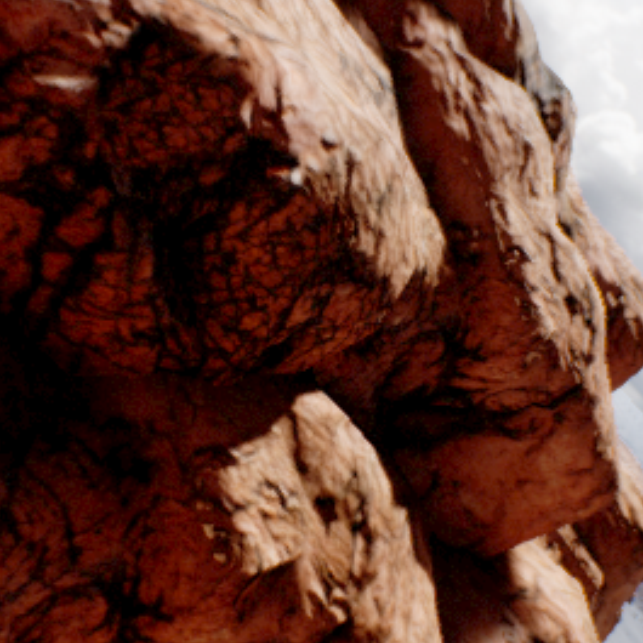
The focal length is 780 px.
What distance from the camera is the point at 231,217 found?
19.1 m

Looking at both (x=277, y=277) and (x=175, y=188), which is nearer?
(x=175, y=188)

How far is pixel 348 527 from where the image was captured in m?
23.7

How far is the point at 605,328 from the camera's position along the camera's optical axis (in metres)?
40.9

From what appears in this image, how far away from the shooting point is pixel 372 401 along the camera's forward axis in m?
29.0

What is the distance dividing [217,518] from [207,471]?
1.21m

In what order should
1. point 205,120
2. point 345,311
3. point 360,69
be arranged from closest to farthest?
1. point 205,120
2. point 345,311
3. point 360,69

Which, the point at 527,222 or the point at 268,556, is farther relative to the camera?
the point at 527,222

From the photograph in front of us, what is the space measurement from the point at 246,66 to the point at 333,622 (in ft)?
50.9

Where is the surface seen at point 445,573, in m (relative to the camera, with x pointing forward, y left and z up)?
(35.15, -5.46, -11.26)

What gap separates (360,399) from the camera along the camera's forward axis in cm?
2824

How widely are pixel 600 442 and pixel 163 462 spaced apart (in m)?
22.9

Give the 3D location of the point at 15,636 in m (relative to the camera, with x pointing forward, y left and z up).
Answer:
(18.61, 7.53, -7.76)

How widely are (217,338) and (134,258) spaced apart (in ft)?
12.1

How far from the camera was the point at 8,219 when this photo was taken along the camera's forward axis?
17132 mm

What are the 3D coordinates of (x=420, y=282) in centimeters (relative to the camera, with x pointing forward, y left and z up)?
(2747, -343, 137)

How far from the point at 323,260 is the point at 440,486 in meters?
18.3

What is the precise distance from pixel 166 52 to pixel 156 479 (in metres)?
10.7

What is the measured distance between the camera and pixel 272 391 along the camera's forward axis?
76.2ft

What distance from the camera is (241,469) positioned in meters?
20.9

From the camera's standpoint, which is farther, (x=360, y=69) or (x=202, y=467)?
(x=360, y=69)

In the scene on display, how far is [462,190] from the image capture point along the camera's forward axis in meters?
30.2

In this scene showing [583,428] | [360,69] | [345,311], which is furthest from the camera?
[583,428]
